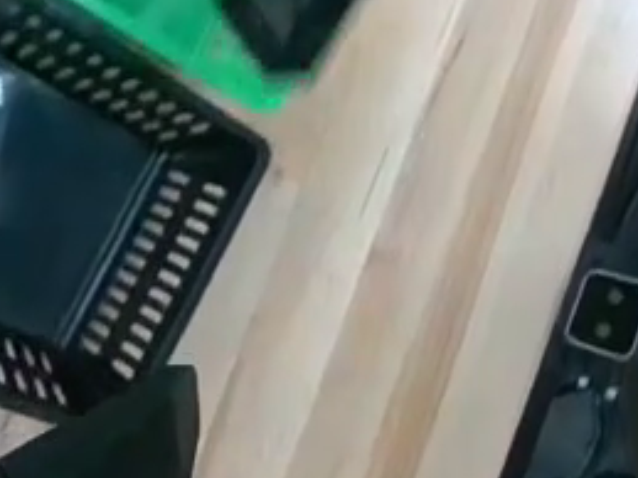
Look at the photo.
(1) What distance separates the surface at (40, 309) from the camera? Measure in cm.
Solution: 29.3 cm
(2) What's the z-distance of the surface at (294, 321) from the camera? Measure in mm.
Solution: 356 mm
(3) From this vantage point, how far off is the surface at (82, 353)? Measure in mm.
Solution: 292 mm
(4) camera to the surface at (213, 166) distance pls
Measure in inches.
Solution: 11.3 in
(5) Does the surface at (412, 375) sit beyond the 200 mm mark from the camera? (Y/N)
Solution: Y
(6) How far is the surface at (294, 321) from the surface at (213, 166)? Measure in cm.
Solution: 9.7 cm
